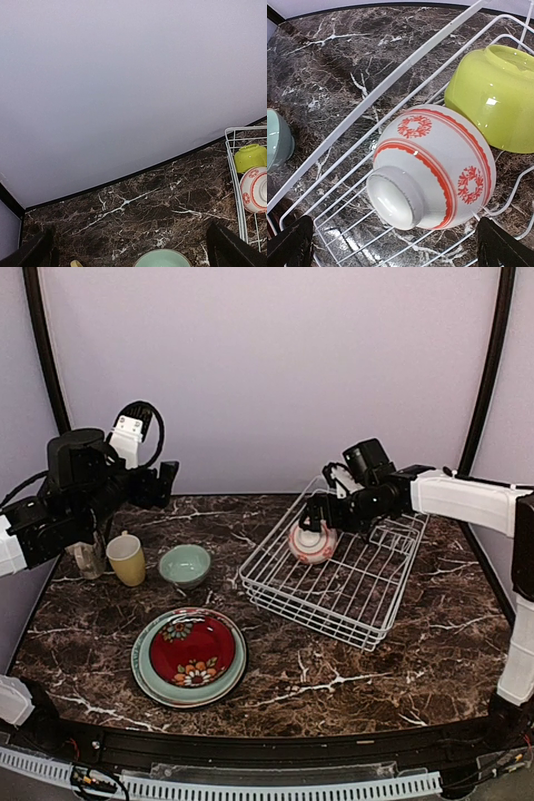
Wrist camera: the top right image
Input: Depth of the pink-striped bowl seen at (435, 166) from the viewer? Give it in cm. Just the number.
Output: 11.6
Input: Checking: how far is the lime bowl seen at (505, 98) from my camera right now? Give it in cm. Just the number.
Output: 12.0
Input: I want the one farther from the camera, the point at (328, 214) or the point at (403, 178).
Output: point at (328, 214)
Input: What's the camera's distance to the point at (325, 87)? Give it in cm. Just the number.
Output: 32.7
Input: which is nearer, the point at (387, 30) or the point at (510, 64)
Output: point at (510, 64)
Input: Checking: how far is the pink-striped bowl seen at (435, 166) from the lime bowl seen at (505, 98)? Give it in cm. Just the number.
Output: 7.0
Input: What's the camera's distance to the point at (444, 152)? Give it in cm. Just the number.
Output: 11.7
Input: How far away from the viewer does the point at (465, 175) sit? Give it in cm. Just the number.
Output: 11.4
